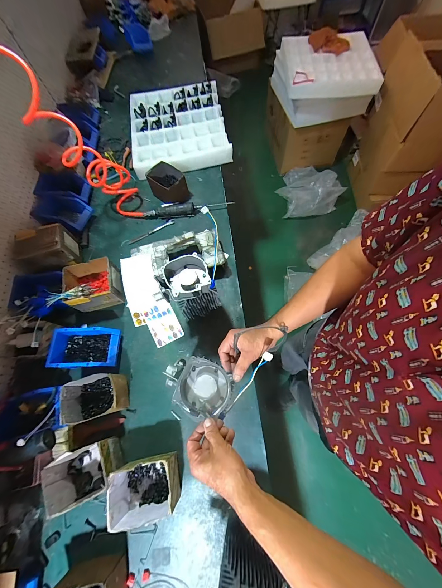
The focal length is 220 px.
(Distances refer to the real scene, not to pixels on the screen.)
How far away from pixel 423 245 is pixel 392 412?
0.162 meters

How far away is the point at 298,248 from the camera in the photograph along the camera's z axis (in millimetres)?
1642

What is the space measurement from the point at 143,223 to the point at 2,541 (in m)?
0.984

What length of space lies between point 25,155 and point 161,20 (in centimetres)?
112.6

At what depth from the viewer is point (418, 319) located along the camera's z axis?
19.1 cm

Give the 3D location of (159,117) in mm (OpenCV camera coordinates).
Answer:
(-274, -786, 1017)

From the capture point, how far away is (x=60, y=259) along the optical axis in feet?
2.532

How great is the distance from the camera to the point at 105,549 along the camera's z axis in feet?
1.765

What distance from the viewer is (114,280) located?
0.784m

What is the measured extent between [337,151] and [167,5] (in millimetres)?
1487

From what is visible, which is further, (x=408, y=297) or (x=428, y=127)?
(x=428, y=127)

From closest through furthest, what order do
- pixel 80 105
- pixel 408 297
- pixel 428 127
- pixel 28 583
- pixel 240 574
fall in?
pixel 408 297, pixel 240 574, pixel 28 583, pixel 80 105, pixel 428 127

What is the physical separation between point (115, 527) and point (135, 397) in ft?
0.911

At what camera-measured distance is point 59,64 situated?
1069 mm

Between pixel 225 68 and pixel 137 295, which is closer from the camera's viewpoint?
pixel 137 295

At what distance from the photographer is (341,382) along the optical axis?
30.3 centimetres

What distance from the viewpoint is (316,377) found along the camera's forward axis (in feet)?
1.263

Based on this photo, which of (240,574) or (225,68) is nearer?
(240,574)

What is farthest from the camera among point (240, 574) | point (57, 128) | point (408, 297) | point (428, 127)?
point (428, 127)

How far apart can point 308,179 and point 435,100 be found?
81.9 cm

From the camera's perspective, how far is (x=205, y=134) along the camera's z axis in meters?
1.006

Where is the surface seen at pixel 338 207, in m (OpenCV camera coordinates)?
(0.993, -0.727, 1.884)

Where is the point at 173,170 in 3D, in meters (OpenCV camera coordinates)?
(-0.186, -0.485, 0.895)
